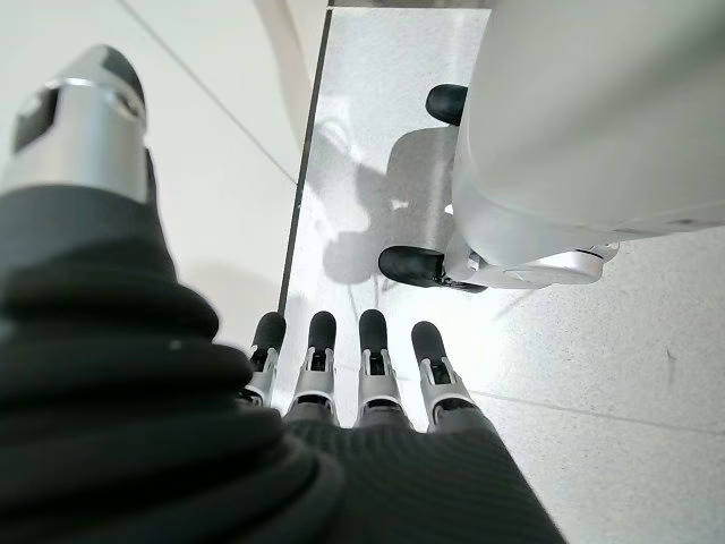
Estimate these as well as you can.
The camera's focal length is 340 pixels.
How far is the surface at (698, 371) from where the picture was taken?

It's roughly 19.4 inches from the lens.

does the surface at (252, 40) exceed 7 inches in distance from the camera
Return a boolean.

True

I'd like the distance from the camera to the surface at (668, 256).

About 20.4 inches from the camera.

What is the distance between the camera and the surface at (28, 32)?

Roughly 6.3 inches.

